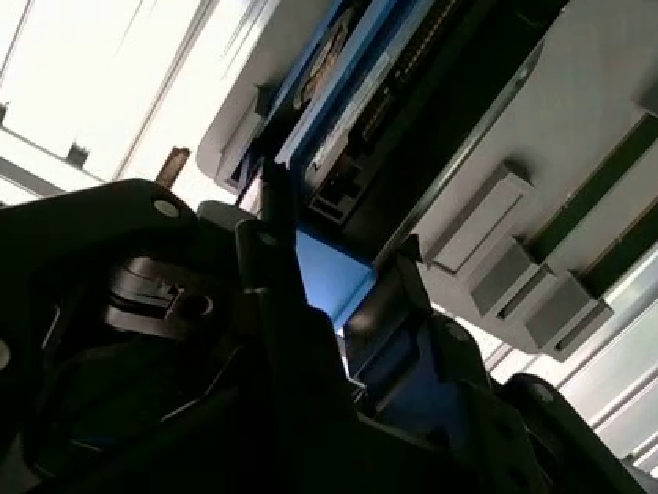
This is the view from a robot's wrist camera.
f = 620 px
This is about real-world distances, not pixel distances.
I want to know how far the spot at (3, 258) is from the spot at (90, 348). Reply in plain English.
Roughly 0.027 meters.
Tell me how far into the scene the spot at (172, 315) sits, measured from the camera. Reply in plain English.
The depth is 0.106 meters.
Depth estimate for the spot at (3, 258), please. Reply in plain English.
It's about 0.077 meters away.
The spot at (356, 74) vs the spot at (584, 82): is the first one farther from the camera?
No
